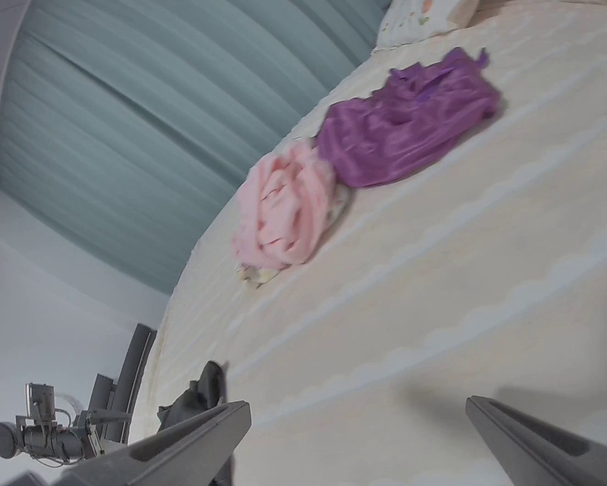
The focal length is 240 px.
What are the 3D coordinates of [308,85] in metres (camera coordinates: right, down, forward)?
(-0.004, -0.950, 1.345)

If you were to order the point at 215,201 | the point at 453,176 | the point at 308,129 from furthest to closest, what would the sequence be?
the point at 215,201
the point at 308,129
the point at 453,176

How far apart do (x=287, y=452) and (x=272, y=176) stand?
29.4 cm

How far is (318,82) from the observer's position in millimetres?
1328

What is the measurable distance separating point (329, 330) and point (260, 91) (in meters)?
1.58

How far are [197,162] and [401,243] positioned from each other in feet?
5.95

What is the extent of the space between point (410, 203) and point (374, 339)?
0.13 meters

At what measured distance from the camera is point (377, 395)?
12.7 cm

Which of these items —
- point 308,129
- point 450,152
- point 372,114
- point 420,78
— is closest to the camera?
point 450,152

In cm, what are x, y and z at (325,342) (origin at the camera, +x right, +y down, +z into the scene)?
(1.7, 8.5, 19.3)

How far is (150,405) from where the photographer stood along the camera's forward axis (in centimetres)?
61.6

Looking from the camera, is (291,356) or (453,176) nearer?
(453,176)

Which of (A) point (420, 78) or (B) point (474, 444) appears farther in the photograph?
(A) point (420, 78)

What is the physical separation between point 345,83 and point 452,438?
118.5 cm

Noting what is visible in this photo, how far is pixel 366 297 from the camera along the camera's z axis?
18.5cm

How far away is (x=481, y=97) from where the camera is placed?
0.566 ft

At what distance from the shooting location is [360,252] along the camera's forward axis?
223mm

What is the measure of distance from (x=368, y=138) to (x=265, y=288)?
248 mm

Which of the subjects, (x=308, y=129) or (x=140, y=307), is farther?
(x=140, y=307)

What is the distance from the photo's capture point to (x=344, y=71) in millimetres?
1274

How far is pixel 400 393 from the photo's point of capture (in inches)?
4.54

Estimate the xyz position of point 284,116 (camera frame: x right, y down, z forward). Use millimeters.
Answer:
(-137, -800, 1470)

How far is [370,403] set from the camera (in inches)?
4.99
